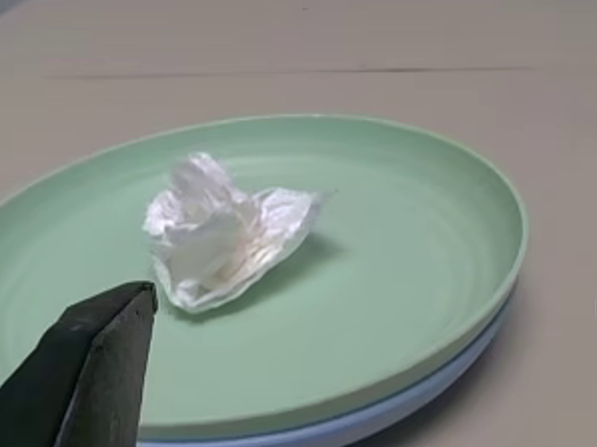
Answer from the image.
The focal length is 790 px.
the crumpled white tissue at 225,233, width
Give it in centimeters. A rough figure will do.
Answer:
Roughly 5 cm
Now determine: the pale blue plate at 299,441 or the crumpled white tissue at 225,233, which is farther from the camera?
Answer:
The crumpled white tissue
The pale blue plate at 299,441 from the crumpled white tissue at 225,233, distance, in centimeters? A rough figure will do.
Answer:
Roughly 8 cm
